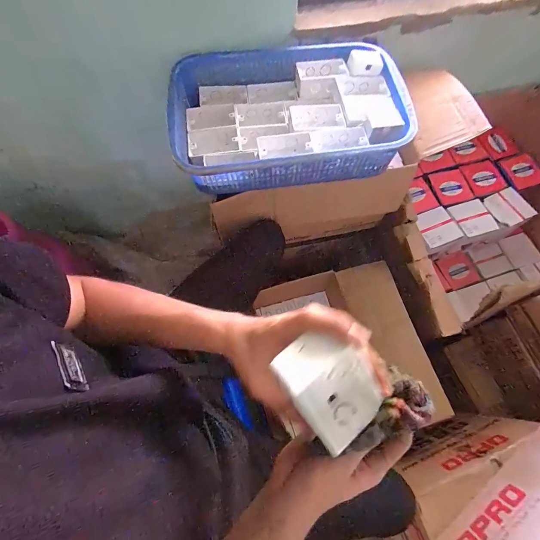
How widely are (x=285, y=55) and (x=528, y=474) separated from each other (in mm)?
979

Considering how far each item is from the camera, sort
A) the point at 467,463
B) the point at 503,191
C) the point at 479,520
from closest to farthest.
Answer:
1. the point at 479,520
2. the point at 467,463
3. the point at 503,191

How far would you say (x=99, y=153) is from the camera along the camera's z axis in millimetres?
774

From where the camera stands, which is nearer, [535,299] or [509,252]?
[535,299]

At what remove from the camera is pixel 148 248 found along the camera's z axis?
44.36 inches

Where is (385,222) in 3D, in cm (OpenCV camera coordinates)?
(33.2, -13.7, 87.1)

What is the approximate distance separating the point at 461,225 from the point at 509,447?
603 millimetres

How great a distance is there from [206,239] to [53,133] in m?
0.552

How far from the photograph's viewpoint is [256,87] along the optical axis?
695 millimetres

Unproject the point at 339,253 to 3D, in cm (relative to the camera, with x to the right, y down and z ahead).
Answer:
(22.2, -5.4, 95.8)

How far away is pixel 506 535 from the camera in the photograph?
50.5 cm

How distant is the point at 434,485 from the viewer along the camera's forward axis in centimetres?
63.0

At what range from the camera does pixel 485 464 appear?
2.063ft

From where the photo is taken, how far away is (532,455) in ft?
1.997

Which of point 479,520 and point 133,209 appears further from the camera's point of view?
point 133,209

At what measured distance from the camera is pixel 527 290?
0.709m

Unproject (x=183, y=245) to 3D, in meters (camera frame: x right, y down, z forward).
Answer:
(-0.325, -0.092, 1.139)

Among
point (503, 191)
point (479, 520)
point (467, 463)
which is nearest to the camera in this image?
point (479, 520)

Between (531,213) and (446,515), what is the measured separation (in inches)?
34.31

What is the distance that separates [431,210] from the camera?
96.2cm

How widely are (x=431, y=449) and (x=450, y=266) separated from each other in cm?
60.3

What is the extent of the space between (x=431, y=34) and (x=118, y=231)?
1.080m

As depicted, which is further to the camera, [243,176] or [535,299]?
[535,299]
